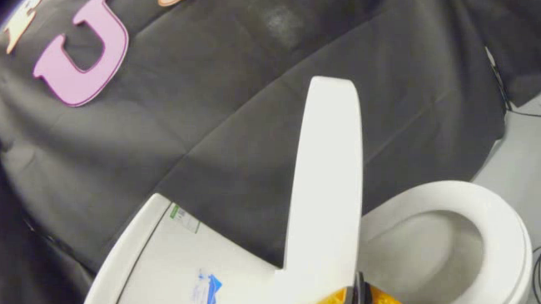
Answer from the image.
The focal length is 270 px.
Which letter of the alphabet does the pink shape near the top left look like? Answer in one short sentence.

It looks like the letter U.

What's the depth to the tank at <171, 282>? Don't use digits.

thirty-three centimetres

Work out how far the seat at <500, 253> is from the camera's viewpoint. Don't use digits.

twenty centimetres

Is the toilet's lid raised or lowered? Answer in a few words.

Raised

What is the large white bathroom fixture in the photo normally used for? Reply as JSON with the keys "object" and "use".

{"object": "toilet", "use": "disposing of human waste by flushing it away"}

